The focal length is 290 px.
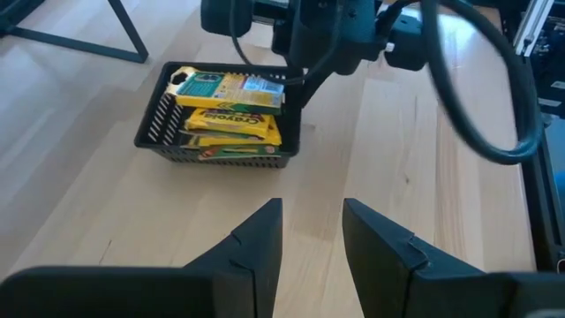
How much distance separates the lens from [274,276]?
0.275 ft

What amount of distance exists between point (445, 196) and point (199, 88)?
0.909 feet

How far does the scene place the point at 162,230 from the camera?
280 millimetres

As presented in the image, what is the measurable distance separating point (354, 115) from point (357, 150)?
5.1 cm

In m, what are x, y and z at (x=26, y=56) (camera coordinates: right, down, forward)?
(-0.363, -0.148, 0.398)

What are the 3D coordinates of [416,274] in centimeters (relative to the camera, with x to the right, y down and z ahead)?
(2.6, 2.3, 5.7)

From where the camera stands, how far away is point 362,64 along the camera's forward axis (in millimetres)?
394

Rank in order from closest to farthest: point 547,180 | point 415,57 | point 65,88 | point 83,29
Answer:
point 415,57, point 547,180, point 65,88, point 83,29

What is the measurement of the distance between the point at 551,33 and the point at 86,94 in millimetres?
717

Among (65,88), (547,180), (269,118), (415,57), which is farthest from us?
(65,88)

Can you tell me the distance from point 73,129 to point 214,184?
19.0 cm

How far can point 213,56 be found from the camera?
400 millimetres

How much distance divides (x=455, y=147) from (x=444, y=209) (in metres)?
0.08

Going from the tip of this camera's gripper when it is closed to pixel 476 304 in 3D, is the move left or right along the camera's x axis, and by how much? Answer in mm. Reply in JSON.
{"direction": "right", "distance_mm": 18}

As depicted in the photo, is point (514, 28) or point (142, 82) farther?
point (514, 28)

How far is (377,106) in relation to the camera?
0.36m

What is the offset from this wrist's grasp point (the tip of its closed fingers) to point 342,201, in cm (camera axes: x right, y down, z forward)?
(4.9, 2.2, 18.6)

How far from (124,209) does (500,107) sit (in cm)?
45.9

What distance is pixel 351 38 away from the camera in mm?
176

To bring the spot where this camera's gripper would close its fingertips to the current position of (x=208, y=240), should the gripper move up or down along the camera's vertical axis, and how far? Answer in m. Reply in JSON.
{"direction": "down", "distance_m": 0.057}

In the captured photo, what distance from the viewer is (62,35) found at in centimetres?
41.9

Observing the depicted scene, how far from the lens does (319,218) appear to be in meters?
0.29

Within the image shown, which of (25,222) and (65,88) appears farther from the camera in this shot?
(65,88)

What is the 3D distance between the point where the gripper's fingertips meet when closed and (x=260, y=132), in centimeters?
16.9

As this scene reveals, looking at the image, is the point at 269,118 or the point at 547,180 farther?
the point at 547,180

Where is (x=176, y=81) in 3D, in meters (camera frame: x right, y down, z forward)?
(-0.113, -0.083, 0.295)

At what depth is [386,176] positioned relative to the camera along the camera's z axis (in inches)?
12.20
